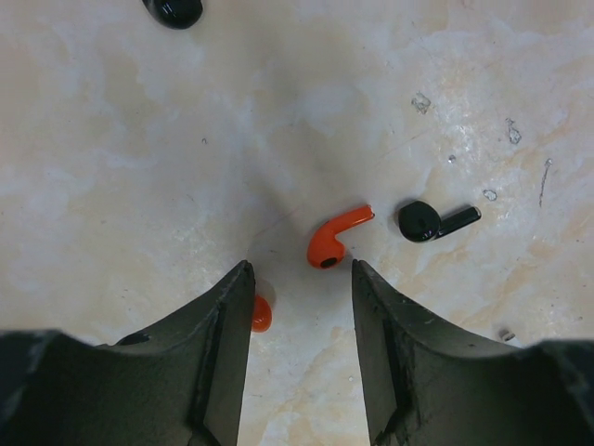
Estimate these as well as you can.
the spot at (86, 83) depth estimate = 13.1 cm.
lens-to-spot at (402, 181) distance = 14.3 cm.
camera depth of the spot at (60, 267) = 15.1 cm.
